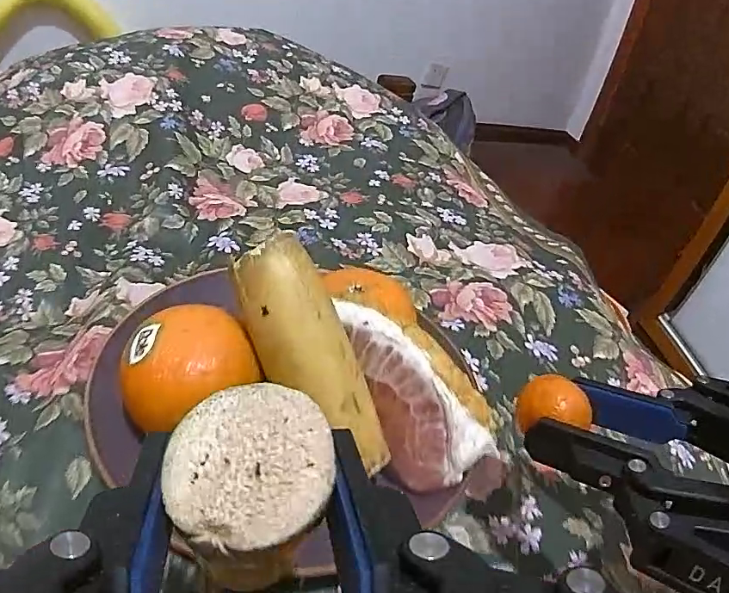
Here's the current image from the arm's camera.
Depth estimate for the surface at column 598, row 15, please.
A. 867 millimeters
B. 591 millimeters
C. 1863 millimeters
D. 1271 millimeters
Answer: C
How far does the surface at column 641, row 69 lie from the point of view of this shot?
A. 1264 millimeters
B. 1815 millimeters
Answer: B
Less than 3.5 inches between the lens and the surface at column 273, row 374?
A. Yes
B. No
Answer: B
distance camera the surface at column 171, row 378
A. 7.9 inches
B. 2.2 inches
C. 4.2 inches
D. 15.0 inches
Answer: A
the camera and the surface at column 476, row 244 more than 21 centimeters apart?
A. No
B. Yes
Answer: B
